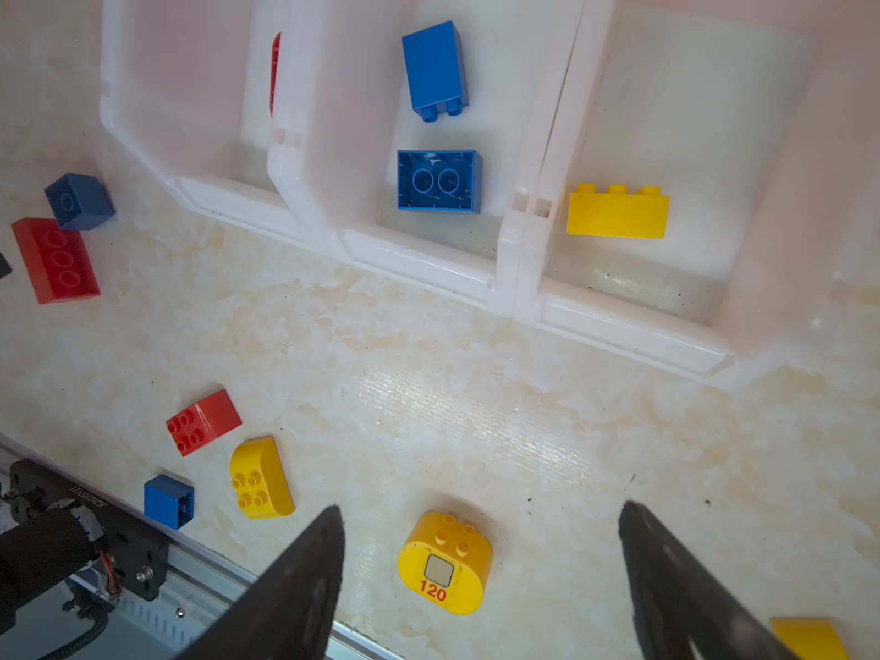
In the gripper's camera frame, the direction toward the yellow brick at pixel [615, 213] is up.
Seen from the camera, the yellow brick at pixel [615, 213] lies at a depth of 7.3 in.
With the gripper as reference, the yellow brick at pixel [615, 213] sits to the right.
